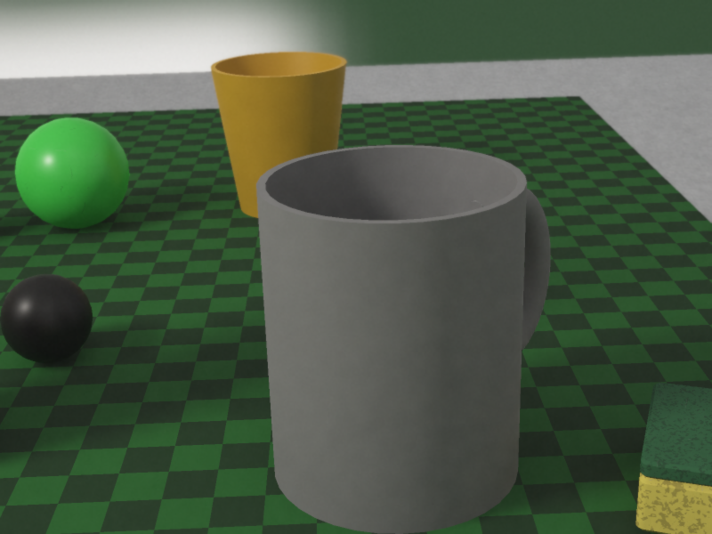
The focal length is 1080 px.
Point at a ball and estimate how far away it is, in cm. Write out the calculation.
Pixel: (46, 318)
Edges: (46, 274), (46, 362)
Apparent span = 362 - 274 = 88 px
Real span ≈ 3.9 cm
Distance from the camera = focal length * real span / apparent span = 1080 * 3.9 / 88 = 47.9 cm
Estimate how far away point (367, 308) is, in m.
0.328
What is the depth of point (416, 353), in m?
0.333
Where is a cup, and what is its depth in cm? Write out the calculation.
Pixel: (277, 111)
Edges: (226, 141), (340, 116)
Apparent span = sqrt((340 - 226)^2 + (141 - 116)^2) = 117 px
Real span ≈ 7.1 cm
Distance from the camera = focal length * real span / apparent span = 1080 * 7.1 / 117 = 65.5 cm
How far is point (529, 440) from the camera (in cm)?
40.9
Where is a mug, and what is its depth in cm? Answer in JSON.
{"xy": [398, 330], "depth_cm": 33.0}
